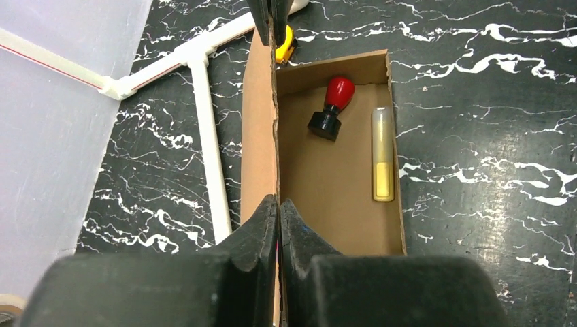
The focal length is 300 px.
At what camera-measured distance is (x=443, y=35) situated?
0.373m

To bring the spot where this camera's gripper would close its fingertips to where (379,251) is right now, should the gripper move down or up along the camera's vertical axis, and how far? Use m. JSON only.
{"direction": "down", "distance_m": 0.084}

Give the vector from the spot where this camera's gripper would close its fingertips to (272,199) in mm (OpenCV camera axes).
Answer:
(-2, -3, -16)

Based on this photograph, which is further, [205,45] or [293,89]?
[205,45]

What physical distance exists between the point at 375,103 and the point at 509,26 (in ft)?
0.579

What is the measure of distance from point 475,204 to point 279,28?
0.295m

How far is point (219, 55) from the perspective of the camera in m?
0.506

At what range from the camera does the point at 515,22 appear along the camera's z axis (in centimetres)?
34.5

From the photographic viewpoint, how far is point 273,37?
0.545ft

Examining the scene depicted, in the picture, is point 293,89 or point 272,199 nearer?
point 272,199

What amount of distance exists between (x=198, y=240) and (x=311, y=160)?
0.213 m

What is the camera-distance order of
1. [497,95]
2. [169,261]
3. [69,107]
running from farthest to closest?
[69,107], [497,95], [169,261]

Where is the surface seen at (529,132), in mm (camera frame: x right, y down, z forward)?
(271, -37, 320)

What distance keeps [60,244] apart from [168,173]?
24.8cm

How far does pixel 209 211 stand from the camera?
0.452 meters

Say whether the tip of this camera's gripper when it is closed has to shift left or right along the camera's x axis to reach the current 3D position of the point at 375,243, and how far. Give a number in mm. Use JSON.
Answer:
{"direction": "right", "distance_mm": 114}

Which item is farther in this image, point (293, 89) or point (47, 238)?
point (47, 238)

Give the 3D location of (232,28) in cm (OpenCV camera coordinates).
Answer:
(-8.2, -22.4, 47.5)

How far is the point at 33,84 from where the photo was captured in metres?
0.452

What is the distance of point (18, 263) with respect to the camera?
47.6 cm

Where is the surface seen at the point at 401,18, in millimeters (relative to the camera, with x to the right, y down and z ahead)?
(162, -202, 398)

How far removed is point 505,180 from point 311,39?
12.41 inches

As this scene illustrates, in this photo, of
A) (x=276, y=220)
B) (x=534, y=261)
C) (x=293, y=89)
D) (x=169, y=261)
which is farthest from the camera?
(x=293, y=89)

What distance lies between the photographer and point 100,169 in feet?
1.848

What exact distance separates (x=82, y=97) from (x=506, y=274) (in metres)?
0.672

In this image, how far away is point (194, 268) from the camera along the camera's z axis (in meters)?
0.032

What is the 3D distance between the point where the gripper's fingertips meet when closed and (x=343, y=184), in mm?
247
